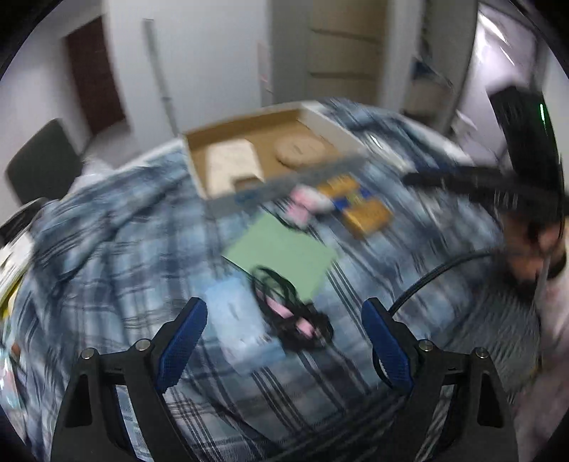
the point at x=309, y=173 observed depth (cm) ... 25.8
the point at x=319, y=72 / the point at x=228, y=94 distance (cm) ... 61.0
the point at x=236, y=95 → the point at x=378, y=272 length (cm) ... 142.0
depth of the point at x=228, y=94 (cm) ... 113.5
